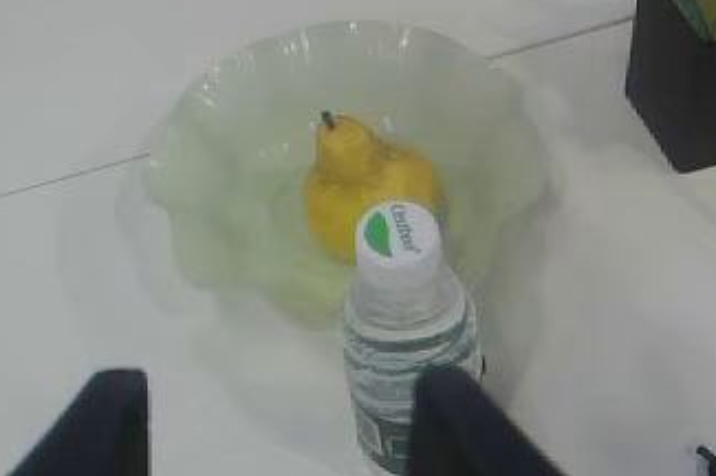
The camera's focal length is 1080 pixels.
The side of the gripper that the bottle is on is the right.
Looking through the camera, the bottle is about 41.1 cm away.
